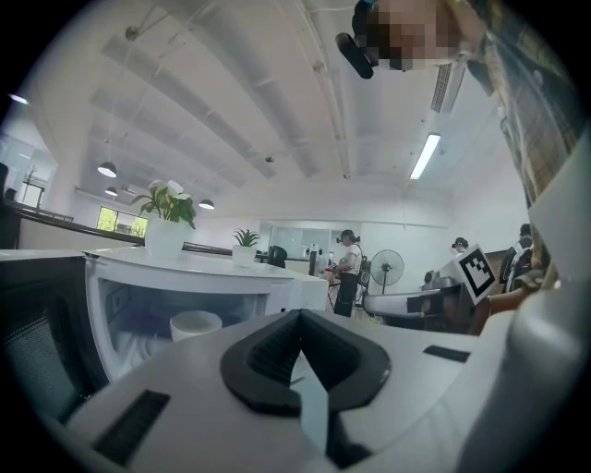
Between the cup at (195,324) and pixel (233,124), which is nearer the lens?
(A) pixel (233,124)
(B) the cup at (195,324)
B
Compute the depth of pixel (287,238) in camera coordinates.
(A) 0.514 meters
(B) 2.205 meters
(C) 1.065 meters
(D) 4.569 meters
D
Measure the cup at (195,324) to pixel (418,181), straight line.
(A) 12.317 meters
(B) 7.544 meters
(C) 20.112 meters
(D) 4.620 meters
D
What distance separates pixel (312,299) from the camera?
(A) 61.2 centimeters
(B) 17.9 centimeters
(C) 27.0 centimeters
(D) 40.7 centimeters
C
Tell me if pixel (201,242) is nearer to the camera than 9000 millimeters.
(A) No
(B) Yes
B
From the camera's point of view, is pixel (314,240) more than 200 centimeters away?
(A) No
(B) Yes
B
